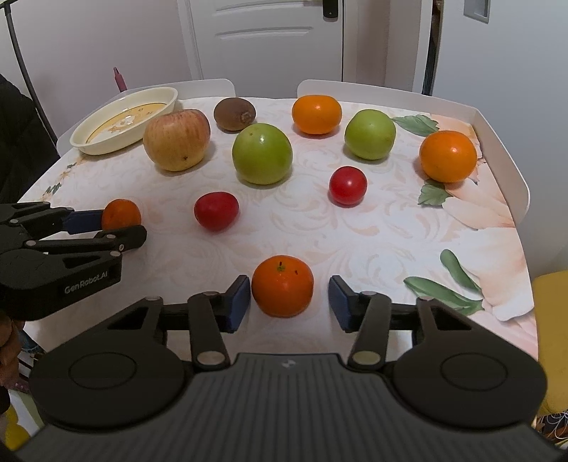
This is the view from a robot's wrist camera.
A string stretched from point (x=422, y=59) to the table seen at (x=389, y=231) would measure 32.5 cm.
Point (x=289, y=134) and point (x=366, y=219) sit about 15.6 cm from each other.
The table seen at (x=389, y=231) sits 19.7 cm from the camera.
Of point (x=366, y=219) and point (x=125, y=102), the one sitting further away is point (x=125, y=102).
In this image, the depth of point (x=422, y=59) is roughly 32.7 cm.
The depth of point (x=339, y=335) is 14.6 cm.
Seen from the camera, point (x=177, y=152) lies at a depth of 24.1 cm.
